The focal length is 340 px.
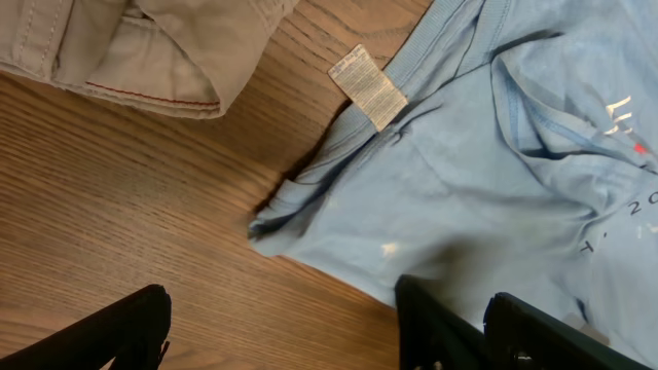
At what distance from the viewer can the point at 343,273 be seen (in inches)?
10.08

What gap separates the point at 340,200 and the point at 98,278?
0.560ft

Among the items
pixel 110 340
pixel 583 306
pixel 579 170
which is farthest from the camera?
pixel 583 306

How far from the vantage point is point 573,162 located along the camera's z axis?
250 mm

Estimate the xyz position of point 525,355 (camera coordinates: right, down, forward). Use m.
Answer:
(0.047, 0.040, 0.079)

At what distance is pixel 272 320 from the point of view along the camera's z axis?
26.6 cm

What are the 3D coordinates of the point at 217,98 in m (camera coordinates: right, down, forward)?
(-0.051, -0.039, 0.150)

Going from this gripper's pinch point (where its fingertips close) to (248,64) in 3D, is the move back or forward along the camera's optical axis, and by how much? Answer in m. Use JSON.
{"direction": "forward", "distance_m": 0.046}

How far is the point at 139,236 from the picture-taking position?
0.216 metres

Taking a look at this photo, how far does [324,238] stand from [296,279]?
0.043m

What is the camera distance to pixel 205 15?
0.419 ft

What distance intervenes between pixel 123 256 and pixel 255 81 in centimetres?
14.4

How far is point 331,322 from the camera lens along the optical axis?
27.9 cm

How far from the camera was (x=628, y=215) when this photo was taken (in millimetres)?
296

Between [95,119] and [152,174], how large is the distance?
4.2 centimetres

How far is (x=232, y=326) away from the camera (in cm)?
26.0

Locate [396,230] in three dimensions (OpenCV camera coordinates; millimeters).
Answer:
(49, 33, 247)

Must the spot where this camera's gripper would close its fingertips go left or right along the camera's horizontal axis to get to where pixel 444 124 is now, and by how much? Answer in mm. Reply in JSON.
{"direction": "right", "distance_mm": 77}

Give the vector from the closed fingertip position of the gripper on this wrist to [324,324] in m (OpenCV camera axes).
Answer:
(-0.004, 0.082, 0.183)

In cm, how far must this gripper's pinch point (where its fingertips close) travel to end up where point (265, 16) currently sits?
11.7

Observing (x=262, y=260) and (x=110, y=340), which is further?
(x=262, y=260)

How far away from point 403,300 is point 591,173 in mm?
178

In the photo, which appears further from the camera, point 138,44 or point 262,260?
point 262,260

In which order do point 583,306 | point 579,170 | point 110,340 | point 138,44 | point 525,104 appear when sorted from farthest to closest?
point 583,306, point 579,170, point 525,104, point 138,44, point 110,340

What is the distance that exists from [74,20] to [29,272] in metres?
0.183

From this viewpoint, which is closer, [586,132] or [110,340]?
[110,340]

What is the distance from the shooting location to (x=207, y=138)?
0.655 feet
